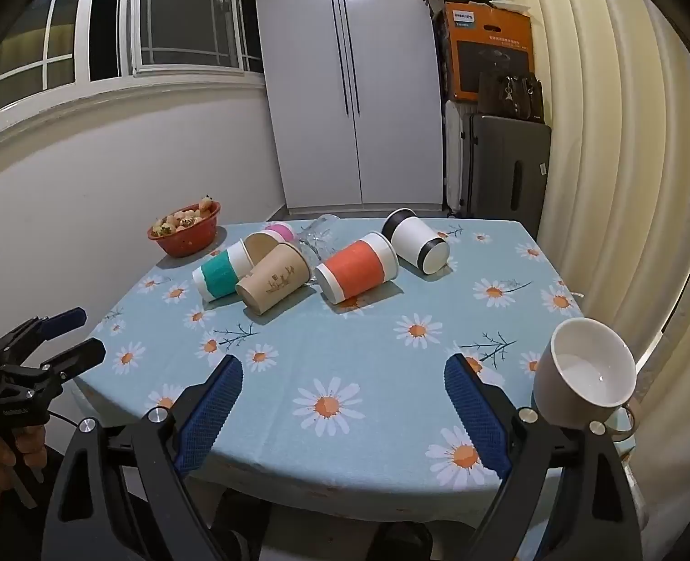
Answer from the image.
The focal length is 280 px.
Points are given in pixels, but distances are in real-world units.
**Question:** Calculate the distance from pixel (221, 401) to pixel (359, 155). A rough figure will do.
**Answer:** 65 inches

**Question:** distance camera the blue daisy cloth seen at (368, 346)
A rough figure will do.
**Answer:** 12 inches

**Question:** how far apart the pink cup seen at (280, 231) and the black-and-white cup seen at (416, 240)
A rough figure will do.
**Answer:** 8 inches

**Question:** The teal-banded cup seen at (222, 272) is how far from the camera? A rough figure will do.
**Answer:** 15 inches

**Question:** Checking: how far is the brown paper cup seen at (274, 277) from my camera right now? A rough figure will do.
**Answer:** 14 inches

**Question:** So is pixel (344, 56) further from the camera than 100 inches, would you say?
**Answer:** no

**Question:** What distance is there between pixel (274, 467) and the orange-banded cup seen at (357, 267)? A rough figure will do.
**Answer:** 9 inches

